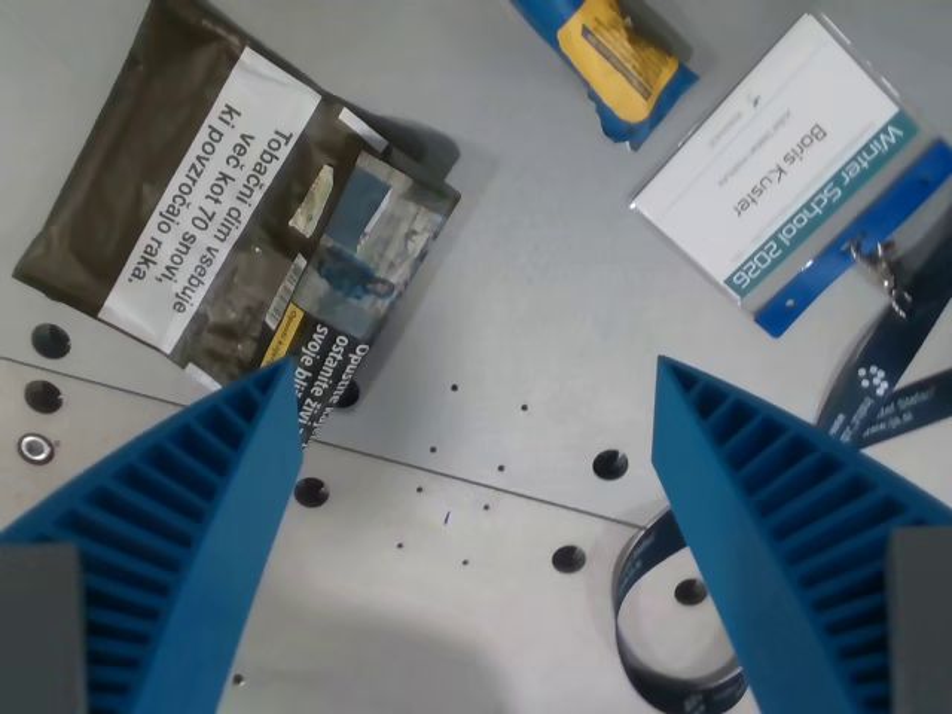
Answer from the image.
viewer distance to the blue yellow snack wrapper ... 350mm
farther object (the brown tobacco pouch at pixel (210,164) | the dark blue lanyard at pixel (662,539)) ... The dark blue lanyard
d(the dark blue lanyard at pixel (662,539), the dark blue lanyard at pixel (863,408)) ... 116mm
